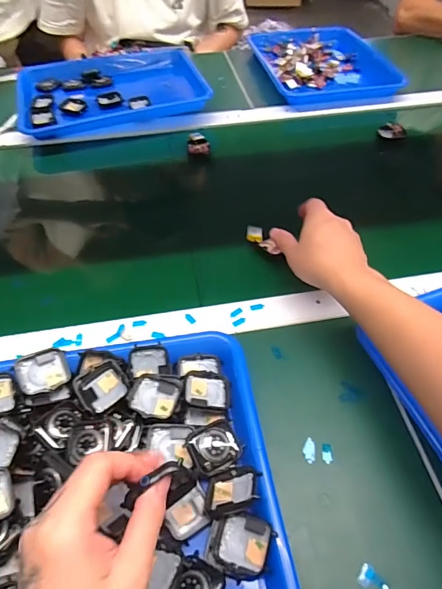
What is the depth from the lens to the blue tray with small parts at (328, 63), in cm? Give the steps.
Edges: (248, 37), (406, 85)
True size across the view ≈ 34.9 cm
Apparent size = √((406 - 248)² + (85 - 37)²) = 165 px
Focal length ≈ 410 px
Depth = focal length · true size / apparent size = 410 · 34.9 / 165 = 86.7 cm
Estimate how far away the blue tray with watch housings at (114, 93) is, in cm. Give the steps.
Edges: (17, 114), (211, 88)
True size across the view ≈ 37.2 cm
Apparent size = √((211 - 17)² + (114 - 88)²) = 196 px
Depth = focal length · true size / apparent size = 410 · 37.2 / 196 = 77.8 cm
